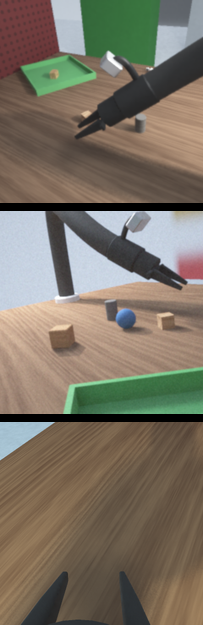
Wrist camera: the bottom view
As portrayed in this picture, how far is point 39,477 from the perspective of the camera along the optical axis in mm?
347

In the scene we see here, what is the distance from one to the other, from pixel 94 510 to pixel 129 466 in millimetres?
110

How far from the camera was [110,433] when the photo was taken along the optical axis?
16.70 inches

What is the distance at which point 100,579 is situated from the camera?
214mm

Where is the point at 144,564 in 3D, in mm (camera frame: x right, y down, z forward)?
(46, 44, 219)

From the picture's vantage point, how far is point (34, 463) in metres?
0.378

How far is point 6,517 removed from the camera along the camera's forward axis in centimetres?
29.3

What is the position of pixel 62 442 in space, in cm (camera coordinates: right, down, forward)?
(-7.7, -16.1, 42.1)

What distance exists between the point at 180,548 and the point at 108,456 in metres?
0.213

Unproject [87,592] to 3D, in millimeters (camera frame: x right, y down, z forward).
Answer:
(-14, 68, 207)

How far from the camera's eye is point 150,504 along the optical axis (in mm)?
277

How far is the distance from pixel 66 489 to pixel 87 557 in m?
0.128

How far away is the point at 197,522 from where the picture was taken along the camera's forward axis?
248 mm

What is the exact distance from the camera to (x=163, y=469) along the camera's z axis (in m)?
0.324

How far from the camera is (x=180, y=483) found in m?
0.298
